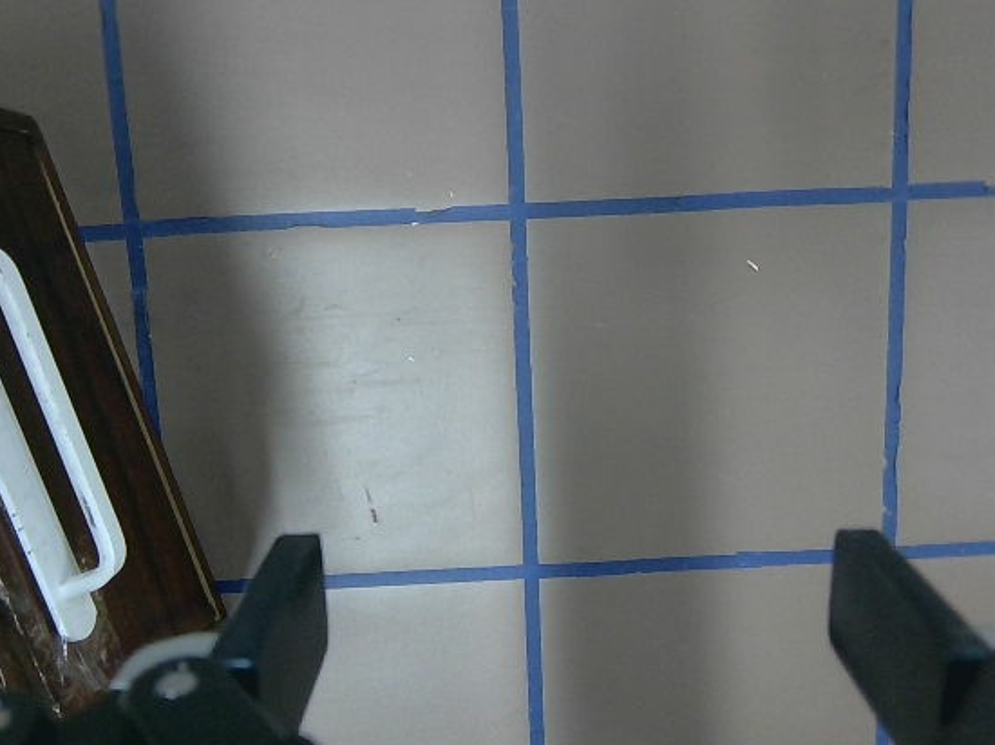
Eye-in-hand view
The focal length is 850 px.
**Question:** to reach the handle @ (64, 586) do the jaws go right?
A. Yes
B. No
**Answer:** B.

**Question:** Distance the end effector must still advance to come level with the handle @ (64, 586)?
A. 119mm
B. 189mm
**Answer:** B.

